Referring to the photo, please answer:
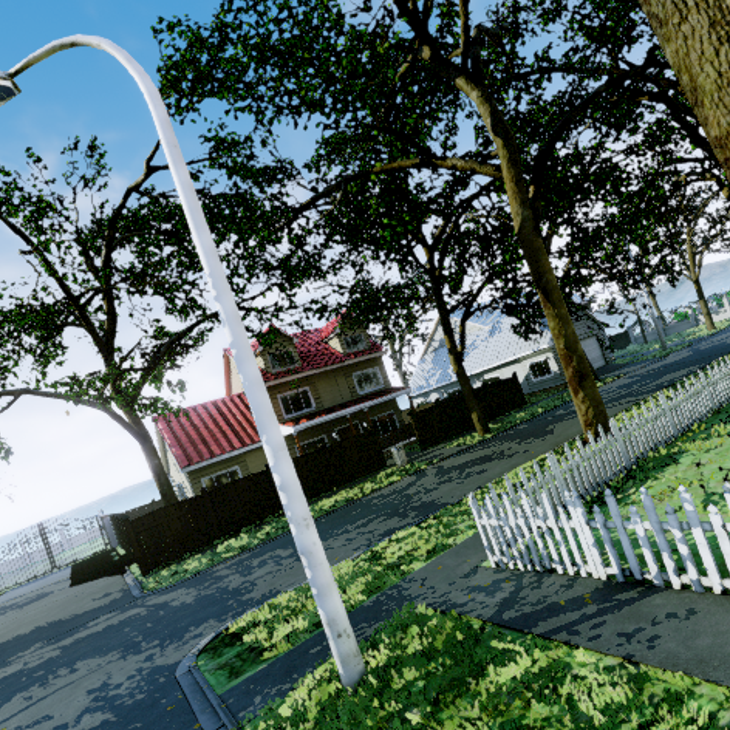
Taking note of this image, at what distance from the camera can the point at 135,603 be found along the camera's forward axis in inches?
586

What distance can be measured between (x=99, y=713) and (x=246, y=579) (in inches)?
203

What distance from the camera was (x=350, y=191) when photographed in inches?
748

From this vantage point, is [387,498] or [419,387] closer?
[387,498]

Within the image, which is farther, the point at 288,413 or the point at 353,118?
the point at 288,413

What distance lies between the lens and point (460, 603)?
650cm

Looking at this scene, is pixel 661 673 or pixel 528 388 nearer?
pixel 661 673

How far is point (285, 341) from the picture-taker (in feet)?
97.5

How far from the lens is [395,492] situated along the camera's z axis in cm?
1750

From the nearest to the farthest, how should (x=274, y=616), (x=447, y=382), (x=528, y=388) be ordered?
1. (x=274, y=616)
2. (x=528, y=388)
3. (x=447, y=382)

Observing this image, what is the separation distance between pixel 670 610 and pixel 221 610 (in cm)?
928

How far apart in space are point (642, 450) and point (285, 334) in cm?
2273

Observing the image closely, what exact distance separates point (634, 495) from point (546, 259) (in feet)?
26.2

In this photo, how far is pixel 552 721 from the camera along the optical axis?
12.5 feet

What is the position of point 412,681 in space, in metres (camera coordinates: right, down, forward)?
(0.53, 3.47, 5.22)

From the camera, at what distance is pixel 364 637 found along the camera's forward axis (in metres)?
6.75

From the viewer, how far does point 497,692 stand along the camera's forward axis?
4.40m

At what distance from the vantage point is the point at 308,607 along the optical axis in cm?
867

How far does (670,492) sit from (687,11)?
6.33 meters

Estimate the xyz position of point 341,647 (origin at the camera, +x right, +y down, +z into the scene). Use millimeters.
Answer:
(-256, 3203, 5500)

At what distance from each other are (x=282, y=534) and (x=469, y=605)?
1219cm

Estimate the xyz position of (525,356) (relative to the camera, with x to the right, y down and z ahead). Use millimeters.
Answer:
(11672, -530, 34914)

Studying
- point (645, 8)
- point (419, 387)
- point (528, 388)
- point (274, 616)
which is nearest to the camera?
point (645, 8)
